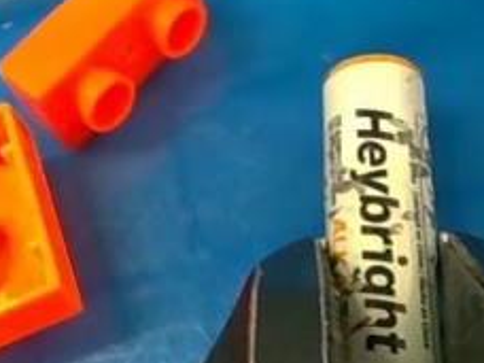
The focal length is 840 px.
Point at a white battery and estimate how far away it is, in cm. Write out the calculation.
Location: (381, 230)
Endpoints: (328, 241), (436, 238)
Apparent size = sqrt((436 - 328)**2 + (241 - 238)**2) = 108 px
Real size ~ 1.3 cm
Distance from the camera = focal length * real size / apparent size = 840 * 1.3 / 108 = 10.1 cm
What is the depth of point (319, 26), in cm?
14.0
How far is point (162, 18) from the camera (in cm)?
13.3
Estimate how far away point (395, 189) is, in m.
0.10
